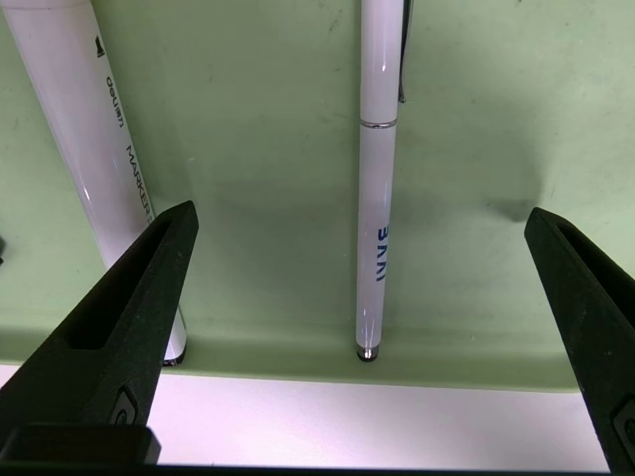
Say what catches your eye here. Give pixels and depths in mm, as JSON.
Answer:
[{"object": "slim white ballpoint pen", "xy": [378, 198], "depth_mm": 120}, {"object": "thicker white marker pen", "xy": [88, 145], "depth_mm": 105}]

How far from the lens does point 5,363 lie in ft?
0.541

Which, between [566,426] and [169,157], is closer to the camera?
[169,157]

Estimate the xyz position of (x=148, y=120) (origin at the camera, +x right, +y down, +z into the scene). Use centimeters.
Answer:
(-4.6, -3.2, 11.6)

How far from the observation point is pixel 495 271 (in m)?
0.140

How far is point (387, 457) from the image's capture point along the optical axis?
0.215m

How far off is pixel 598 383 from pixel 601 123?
0.219 feet

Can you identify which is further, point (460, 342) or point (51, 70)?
point (460, 342)

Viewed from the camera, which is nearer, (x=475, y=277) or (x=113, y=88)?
(x=113, y=88)

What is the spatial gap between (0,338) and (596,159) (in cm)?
21.7

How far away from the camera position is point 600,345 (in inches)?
3.19

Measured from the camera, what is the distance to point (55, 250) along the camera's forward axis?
5.69 inches

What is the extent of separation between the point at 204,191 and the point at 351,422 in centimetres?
13.1

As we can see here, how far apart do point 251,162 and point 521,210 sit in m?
0.080

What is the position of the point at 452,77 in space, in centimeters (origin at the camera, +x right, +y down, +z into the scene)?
(3.3, -4.0, 10.5)

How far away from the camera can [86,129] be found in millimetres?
103

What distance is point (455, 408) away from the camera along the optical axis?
0.617ft

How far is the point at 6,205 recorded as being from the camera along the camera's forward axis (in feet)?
0.443
